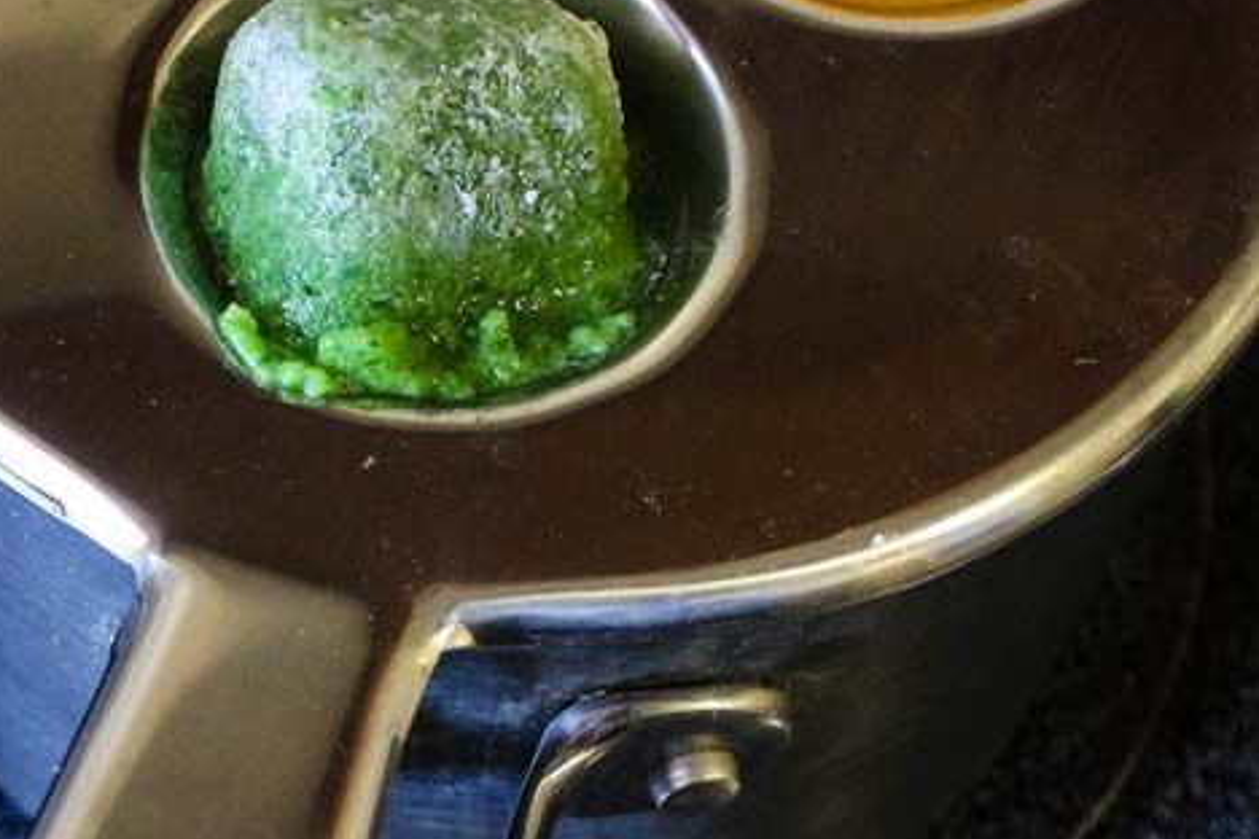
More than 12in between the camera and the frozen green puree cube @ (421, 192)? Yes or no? yes
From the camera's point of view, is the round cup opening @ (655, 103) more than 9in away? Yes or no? yes
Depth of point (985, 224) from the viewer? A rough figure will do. 16in
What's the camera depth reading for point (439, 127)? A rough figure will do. 16in
